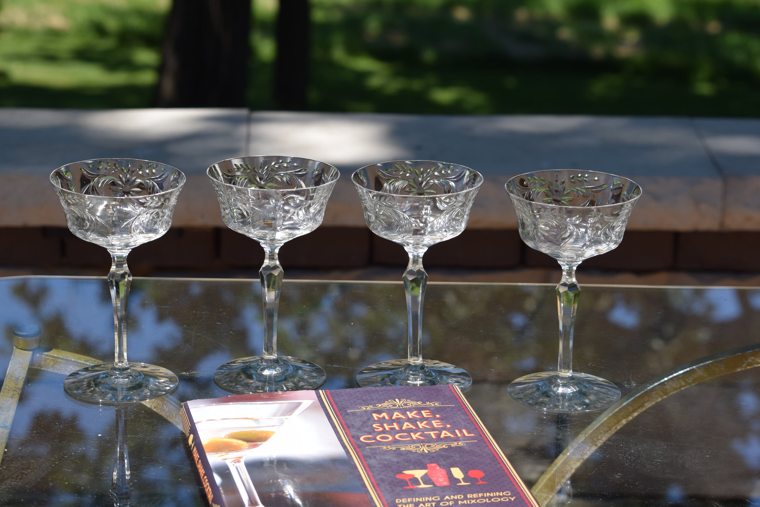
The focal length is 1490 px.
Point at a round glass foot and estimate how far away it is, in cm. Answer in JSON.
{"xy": [119, 384], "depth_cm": 102.4}
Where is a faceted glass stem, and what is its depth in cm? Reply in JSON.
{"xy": [120, 306], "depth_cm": 101.6}
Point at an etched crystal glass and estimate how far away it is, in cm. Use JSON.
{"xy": [118, 230], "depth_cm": 96.8}
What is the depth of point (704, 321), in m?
1.18
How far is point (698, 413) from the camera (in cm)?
101.9
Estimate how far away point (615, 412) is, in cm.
101.5
